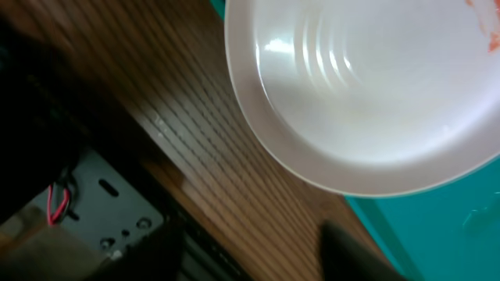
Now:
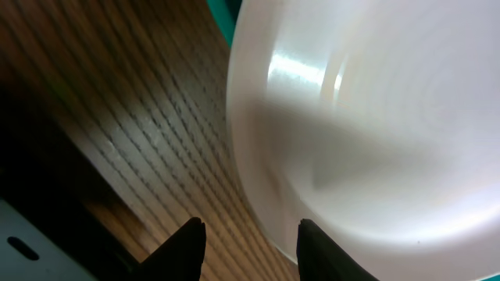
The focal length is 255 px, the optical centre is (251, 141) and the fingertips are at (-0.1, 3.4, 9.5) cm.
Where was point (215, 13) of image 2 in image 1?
[214, 4]
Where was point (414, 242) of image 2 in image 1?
[393, 161]
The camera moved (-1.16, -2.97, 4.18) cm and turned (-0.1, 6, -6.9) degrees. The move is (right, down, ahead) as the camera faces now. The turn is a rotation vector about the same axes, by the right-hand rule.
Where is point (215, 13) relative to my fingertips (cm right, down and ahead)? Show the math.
Match in image 1: (214, 4)
Lens distortion: small, but the shift is too small to rely on once the turn is undone
Depth by eye ≈ 8.2 cm
Right of the camera = (x − centre x) × depth / focal length = (215 − 251) × 8.2 / 255 = -1.2 cm
Down from the camera = (y − centre y) × depth / focal length = (13 − 141) × 8.2 / 255 = -4.1 cm
From the fingertips = (right, down, depth) − fingertips = (-1.2, -4.1, 8.2) − (-0.1, 3.4, 9.5) = (-1.1, -7.5, -1.3) cm
Between the fingers? no
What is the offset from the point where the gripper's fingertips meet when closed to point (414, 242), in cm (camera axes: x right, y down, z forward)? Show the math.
Match in image 1: (393, 161)
Lens distortion: small
Without the rotation = (393, 161) rotated by (0.1, -6, 6.9) degrees = (357, 174)
Shift in y = 174 − 242 = -68 px
Pixels from centre = 174 − 141 = 33 px
Depth = (focal length × move down − pixels from centre × move ahead) / shift = (255 × (-2.97) − 33 × 4.18) / (-68) = (-757.35 − 137.94) / (-68) = -895.29 / (-68) = 13.2 cm
Right of the camera ≈ 8.6 cm
Down from the camera ≈ 5.3 cm
From the fingertips = (right, down, depth) − fingertips = (8.6, 5.3, 13.2) − (-0.1, 3.4, 9.5) = (8.7, 1.9, 3.7) cm
Between the fingers? no
